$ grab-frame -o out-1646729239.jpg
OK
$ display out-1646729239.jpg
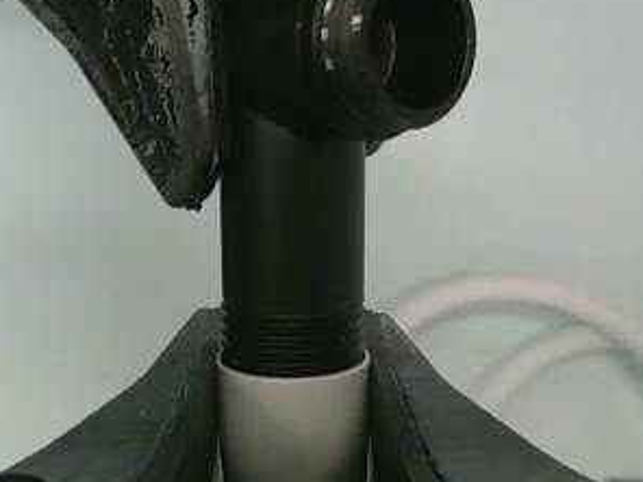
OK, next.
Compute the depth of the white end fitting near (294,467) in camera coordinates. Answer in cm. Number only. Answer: 11.6
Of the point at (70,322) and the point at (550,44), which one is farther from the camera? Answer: point at (550,44)
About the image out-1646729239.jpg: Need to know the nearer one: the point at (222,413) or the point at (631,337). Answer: point at (222,413)
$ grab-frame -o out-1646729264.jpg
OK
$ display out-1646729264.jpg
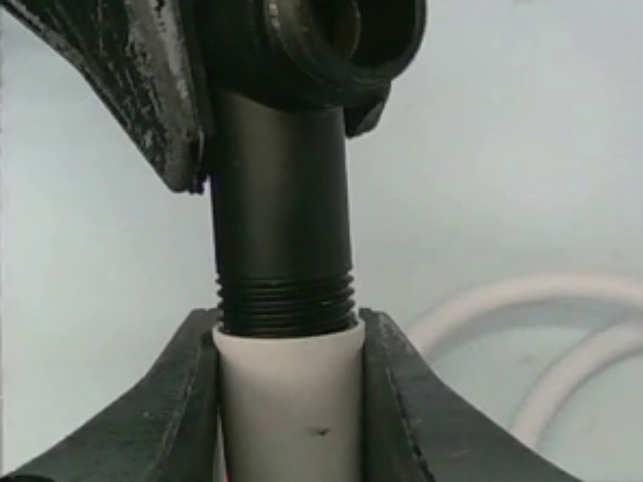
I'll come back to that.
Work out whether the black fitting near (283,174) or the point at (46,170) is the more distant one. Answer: point at (46,170)
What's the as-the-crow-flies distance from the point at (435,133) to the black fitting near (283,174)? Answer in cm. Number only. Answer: 34.3
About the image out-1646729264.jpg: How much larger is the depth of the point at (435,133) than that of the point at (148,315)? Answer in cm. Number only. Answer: 7.4
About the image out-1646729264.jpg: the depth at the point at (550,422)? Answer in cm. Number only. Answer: 37.4
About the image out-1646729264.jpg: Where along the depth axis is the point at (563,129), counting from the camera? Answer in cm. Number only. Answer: 46.5
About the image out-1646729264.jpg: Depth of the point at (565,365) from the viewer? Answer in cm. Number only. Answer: 38.3
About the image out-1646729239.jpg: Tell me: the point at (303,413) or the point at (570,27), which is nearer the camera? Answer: point at (303,413)
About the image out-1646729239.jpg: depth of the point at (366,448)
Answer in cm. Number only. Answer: 12.2
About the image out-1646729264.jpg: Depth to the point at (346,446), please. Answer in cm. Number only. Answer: 12.3
